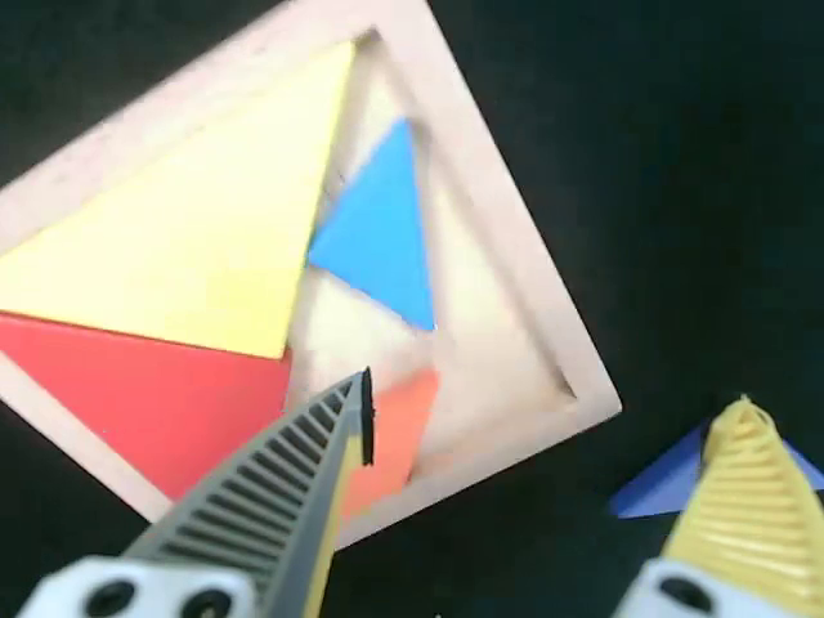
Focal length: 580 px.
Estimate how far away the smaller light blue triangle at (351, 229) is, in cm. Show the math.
True size: about 2.3 cm
Endpoints: (314, 234), (421, 222)
Apparent size = sqrt((421 - 314)^2 + (234 - 222)^2) = 108 px
Depth = focal length * true size / apparent size = 580 * 2.3 / 108 = 12.4 cm
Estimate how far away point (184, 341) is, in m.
0.133
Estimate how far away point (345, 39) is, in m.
0.109
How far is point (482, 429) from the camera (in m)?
0.155
